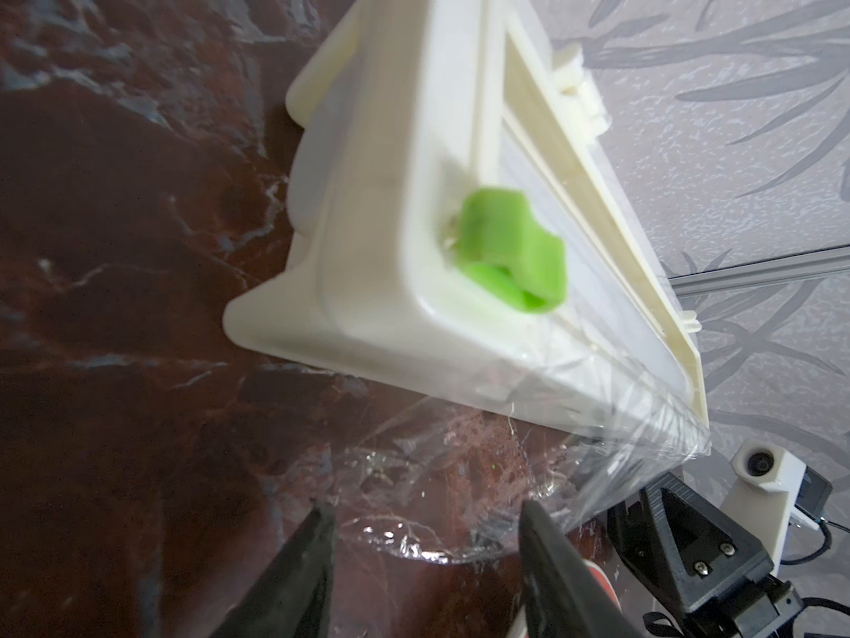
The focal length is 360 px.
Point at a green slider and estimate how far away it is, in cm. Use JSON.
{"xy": [508, 251], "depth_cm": 4.7}
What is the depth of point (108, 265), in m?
0.083
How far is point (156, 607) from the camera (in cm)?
8.2
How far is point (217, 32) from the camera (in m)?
0.109
